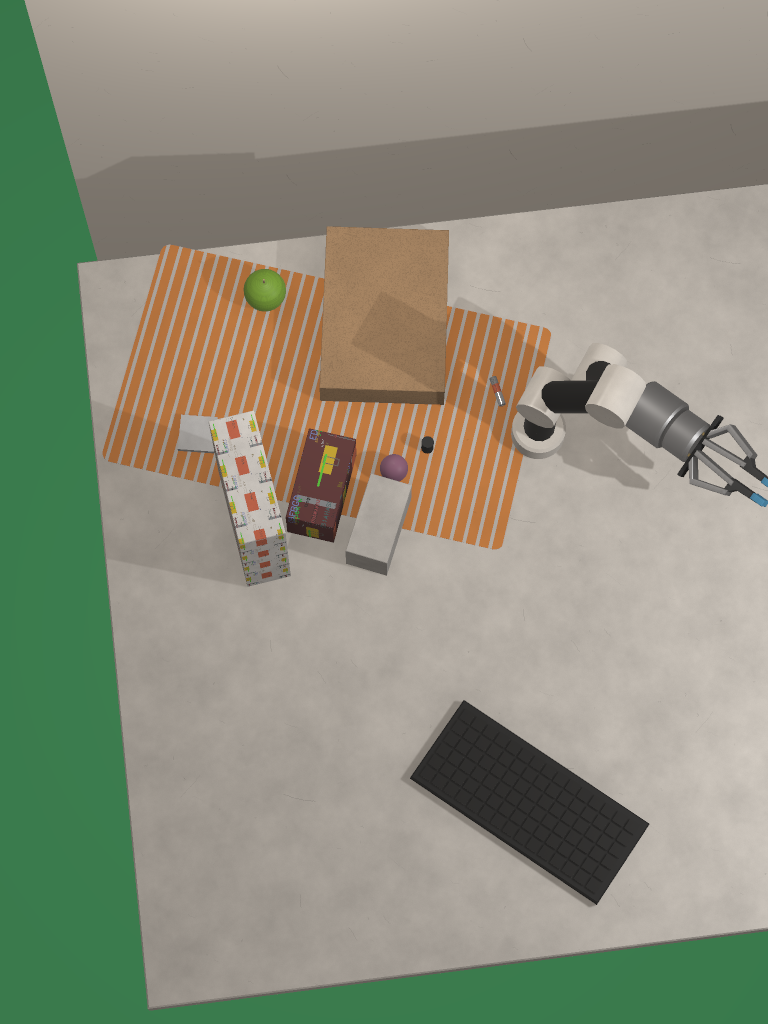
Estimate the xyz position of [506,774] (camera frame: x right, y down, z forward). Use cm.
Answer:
(16.5, 35.4, 311.9)

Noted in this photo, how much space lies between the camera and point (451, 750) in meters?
3.132

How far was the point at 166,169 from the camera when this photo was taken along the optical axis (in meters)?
3.666

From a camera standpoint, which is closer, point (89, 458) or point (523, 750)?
point (523, 750)

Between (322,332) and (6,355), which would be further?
(6,355)

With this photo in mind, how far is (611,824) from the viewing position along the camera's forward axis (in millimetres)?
3100

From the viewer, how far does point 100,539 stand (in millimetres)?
4104

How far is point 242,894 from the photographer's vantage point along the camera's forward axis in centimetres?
308.6

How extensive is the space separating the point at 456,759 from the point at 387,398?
1.728 ft

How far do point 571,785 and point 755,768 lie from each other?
254 mm

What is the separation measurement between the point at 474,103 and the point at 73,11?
27.65 inches

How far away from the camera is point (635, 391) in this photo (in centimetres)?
298.8

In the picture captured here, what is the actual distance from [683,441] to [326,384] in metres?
0.519

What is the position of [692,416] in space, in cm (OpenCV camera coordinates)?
(41.1, -12.7, 307.7)

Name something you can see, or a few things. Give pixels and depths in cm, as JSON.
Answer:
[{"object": "box", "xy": [250, 498], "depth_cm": 303.5}]

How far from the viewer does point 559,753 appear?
123.84 inches

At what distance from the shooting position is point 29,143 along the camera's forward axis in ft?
14.223

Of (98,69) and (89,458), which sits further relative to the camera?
(89,458)
